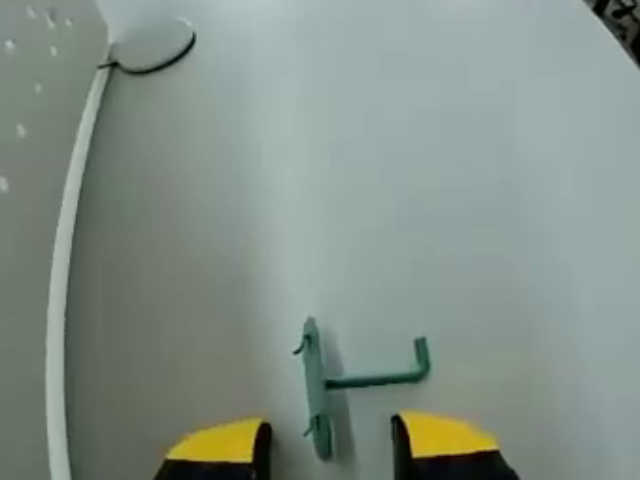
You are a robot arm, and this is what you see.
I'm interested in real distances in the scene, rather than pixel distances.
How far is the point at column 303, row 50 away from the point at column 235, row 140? About 6.9 cm, straight-line.
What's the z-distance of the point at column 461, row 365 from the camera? It's about 12.9 cm away.
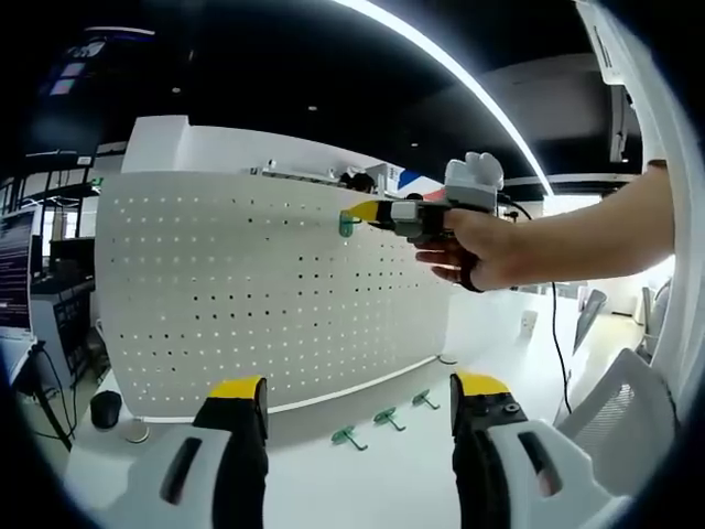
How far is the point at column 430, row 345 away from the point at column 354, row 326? About 25.2 cm, straight-line.
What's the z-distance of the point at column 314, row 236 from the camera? It's about 34.4 cm away.
